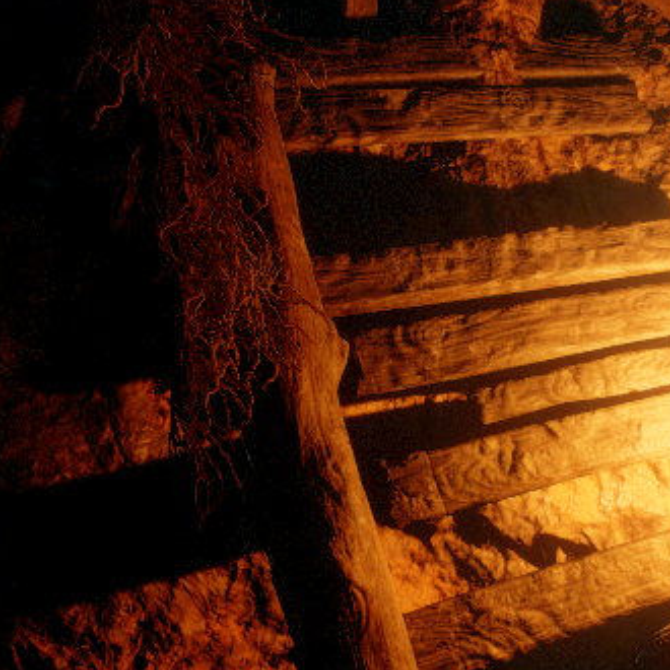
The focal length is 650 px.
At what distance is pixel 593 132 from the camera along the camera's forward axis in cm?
313

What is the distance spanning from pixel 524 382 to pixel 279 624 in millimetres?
1357

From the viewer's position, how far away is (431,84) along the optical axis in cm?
297

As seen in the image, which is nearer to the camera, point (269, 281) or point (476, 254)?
point (269, 281)

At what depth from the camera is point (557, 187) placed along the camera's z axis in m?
3.14

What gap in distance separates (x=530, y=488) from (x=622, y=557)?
43 cm

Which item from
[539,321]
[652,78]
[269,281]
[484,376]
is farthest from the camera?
[652,78]

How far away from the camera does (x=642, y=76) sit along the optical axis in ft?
10.9

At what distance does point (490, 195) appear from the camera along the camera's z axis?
299 centimetres

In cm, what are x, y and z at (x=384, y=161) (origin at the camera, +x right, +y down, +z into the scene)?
(23, -78, 305)

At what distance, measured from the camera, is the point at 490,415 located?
2.48 m

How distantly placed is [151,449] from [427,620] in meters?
1.20

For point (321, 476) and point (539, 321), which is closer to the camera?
point (321, 476)

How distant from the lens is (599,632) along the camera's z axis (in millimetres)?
2829

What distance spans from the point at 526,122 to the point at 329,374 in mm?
1663

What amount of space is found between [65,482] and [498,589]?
1.61 metres

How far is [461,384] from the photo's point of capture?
287 cm

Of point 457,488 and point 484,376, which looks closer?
point 457,488

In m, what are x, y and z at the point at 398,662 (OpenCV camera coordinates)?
(0.18, 0.93, 1.77)

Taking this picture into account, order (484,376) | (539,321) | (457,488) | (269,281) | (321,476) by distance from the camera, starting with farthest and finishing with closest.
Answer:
(484,376)
(539,321)
(457,488)
(321,476)
(269,281)

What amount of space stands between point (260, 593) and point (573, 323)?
1.68m

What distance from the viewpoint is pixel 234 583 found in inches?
94.7

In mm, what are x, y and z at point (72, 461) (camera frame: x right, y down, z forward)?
(-966, 470, 2357)
